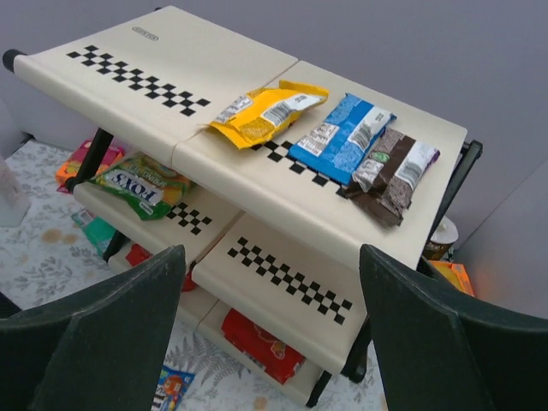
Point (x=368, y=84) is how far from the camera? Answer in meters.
0.60 m, roughly.
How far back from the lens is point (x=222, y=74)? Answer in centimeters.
About 40 cm.
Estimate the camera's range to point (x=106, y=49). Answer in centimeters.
Depth: 40 cm.
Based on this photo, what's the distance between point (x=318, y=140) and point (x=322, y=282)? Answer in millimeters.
That's roughly 223 mm.
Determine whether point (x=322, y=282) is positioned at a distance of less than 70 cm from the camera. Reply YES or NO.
YES
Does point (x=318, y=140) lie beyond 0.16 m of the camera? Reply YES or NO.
YES
